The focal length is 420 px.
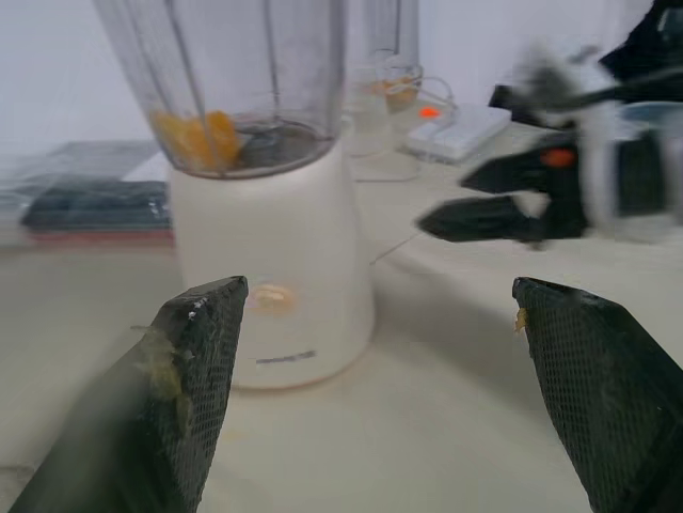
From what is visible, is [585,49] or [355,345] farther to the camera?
[355,345]

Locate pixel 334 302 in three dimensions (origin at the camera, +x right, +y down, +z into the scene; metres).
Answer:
(-0.004, 0.028, 0.263)

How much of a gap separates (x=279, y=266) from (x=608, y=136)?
0.602ft

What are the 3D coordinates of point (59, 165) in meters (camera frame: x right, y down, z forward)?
(-0.331, -0.109, 0.489)

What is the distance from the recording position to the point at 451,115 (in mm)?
665

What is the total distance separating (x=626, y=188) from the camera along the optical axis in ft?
0.65

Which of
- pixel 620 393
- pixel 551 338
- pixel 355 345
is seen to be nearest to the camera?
pixel 620 393

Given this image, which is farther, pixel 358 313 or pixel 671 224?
pixel 358 313

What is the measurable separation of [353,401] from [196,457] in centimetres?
21.7

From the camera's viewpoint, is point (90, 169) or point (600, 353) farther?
point (90, 169)

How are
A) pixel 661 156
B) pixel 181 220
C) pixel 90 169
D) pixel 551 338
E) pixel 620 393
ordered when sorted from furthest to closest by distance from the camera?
pixel 90 169, pixel 181 220, pixel 661 156, pixel 551 338, pixel 620 393

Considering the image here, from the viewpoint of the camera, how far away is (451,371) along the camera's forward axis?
0.29 m

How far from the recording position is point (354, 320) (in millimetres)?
286

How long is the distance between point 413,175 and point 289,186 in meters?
0.35

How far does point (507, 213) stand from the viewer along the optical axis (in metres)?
0.23

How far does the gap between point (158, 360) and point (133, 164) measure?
0.49 metres

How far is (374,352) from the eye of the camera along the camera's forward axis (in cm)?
30.8

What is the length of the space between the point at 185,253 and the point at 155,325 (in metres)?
0.19

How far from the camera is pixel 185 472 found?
6.3 cm

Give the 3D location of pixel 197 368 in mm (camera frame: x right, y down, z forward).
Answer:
(-23, 18, 69)

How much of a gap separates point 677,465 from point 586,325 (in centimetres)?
2.4

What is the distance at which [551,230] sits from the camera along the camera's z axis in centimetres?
23.7

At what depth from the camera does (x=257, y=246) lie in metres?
0.23
